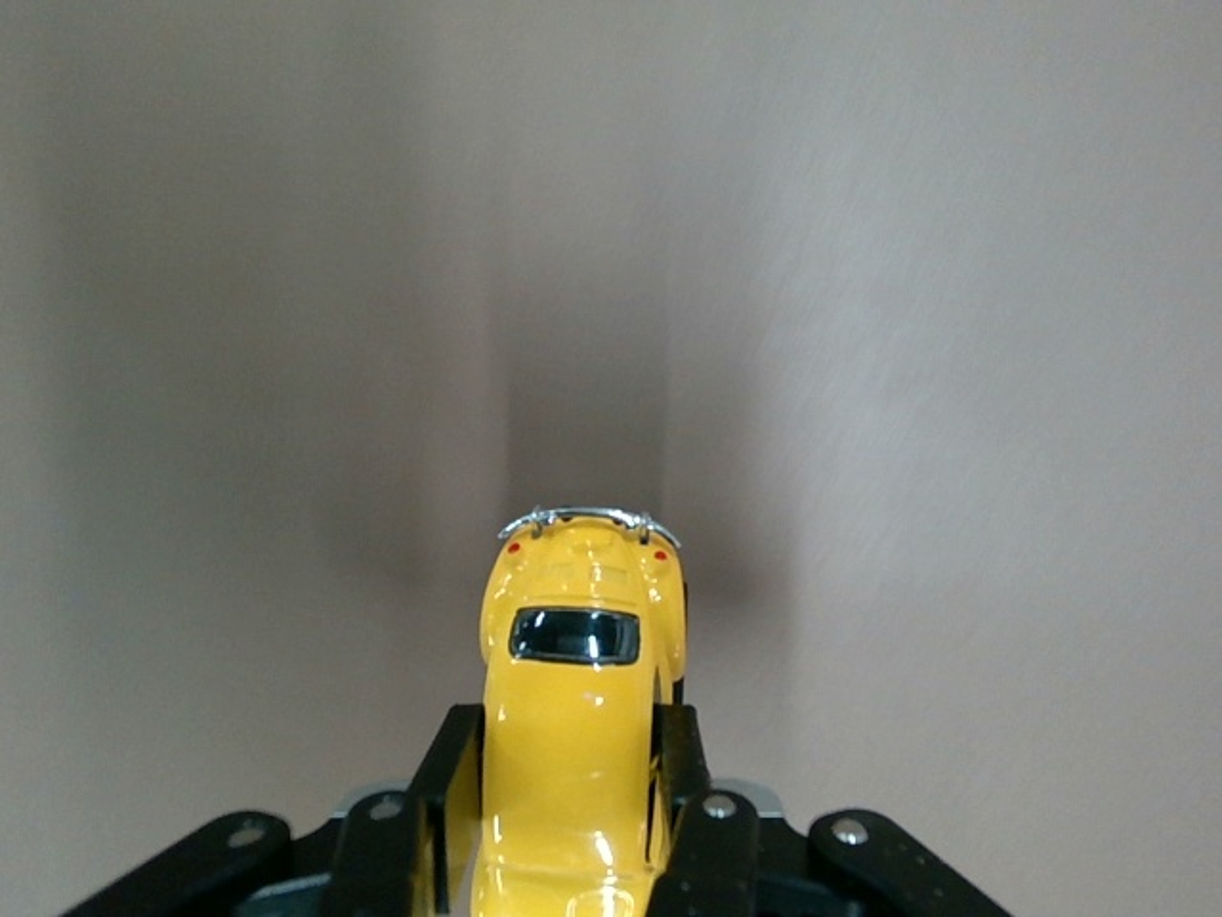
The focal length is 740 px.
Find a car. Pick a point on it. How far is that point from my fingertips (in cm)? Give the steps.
Where the fingertips would meet: at (570, 746), depth ≈ 16.4 cm
Car: at (573, 652), depth ≈ 14.8 cm
Ahead = object depth - fingertip depth = 14.8 - 16.4 = -1.6 cm
Right of the fingertips ≈ 0.2 cm
Down from the fingertips ≈ -2.5 cm
Total distance = √(ahead² + right² + down²) = √((-1.6)² + 0.2² + (-2.5)²) = 3.0 cm
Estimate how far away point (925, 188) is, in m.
0.195
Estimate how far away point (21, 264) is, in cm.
23.3
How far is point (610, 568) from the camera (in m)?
0.156
